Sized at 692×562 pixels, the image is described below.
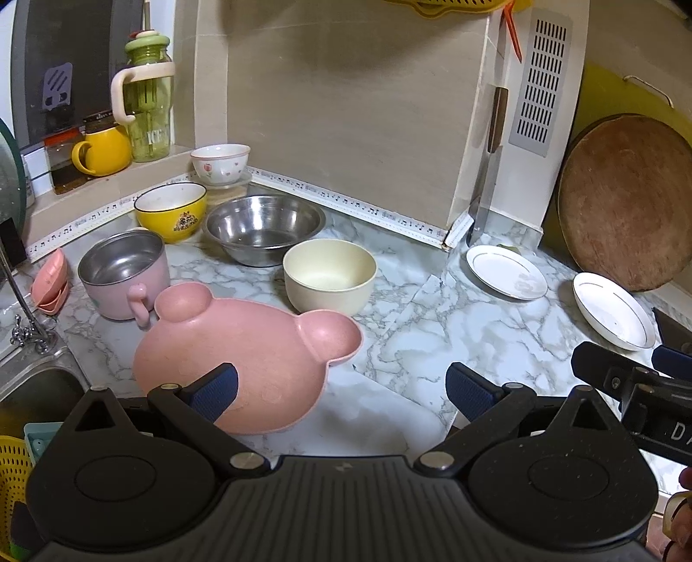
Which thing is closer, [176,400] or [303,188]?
[176,400]

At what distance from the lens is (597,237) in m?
0.501

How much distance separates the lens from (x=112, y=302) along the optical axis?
0.310 m

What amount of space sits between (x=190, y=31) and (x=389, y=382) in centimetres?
68.9

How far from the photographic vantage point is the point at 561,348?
384 millimetres

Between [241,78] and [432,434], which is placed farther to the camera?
[241,78]

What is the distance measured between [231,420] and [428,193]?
384 millimetres

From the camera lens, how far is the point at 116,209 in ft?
1.519

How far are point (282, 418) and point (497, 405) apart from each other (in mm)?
225

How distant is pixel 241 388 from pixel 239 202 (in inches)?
13.02

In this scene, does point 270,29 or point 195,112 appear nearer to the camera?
point 270,29

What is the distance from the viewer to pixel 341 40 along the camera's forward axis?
0.382 metres

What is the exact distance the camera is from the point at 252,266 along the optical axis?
1.514ft

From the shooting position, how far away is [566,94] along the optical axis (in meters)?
0.414

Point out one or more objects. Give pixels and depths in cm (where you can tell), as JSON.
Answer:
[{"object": "steel bowl", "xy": [265, 228], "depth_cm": 52.3}, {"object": "pink bear-shaped plate", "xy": [255, 350], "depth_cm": 33.0}, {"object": "cream bowl", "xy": [329, 275], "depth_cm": 44.7}, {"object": "small white bowl", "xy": [220, 164], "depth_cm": 50.6}, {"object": "yellow mug", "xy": [106, 151], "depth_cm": 40.8}, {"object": "sink", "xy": [30, 389]}]

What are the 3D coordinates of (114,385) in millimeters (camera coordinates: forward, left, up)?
(274, 246, -106)

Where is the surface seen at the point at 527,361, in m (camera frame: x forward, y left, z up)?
(0.362, -0.238, -0.096)

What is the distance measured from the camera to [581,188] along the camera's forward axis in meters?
0.473
